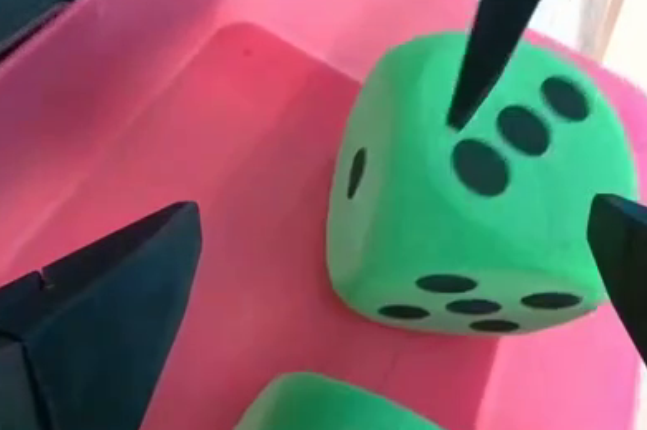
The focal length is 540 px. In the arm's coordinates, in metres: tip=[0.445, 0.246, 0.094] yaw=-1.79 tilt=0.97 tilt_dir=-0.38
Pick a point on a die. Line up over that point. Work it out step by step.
Die: pixel (460, 258)
Spot straight below the gripper: (324, 342)
Error right in the picture ≈ 0.022 m
Error up in the picture ≈ 0.005 m
Picture right, in the arm's axes = (cos(yaw), sin(yaw)) = (cos(-1.79), sin(-1.79)) = (-0.217, -0.976)
Picture up, in the arm's axes = (-sin(yaw), cos(yaw)) = (0.976, -0.217)
Move = error right × picture right + error up × picture up = 0.022 × (-0.217, -0.976) + 0.005 × (0.976, -0.217) = (0.000, -0.023) m
Target = tip + move = (0.445, 0.246) + (0.000, -0.023) = (0.445, 0.223) m
Distance to move = √(0.000² + (-0.023)²) = 0.023 m
Lined up already (within 0.02 m)? 0.023 ≥ 0.02, so no
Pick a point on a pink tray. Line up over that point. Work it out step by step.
Pink tray: pixel (172, 100)
Spot straight below the gripper: (324, 342)
Error right in the picture ≈ -0.067 m
Error up in the picture ≈ 0.089 m
Picture right, in the arm's axes = (cos(yaw), sin(yaw)) = (cos(-1.79), sin(-1.79)) = (-0.217, -0.976)
Picture up, in the arm's axes = (-sin(yaw), cos(yaw)) = (0.976, -0.217)
Move = error right × picture right + error up × picture up = -0.067 × (-0.217, -0.976) + 0.089 × (0.976, -0.217) = (0.101, 0.046) m
Target = tip + move = (0.445, 0.246) + (0.101, 0.046) = (0.546, 0.292) m
Distance to move = √(0.101² + 0.046²) = 0.111 m
Lined up already (within 0.02 m)? 0.111 ≥ 0.02, so no
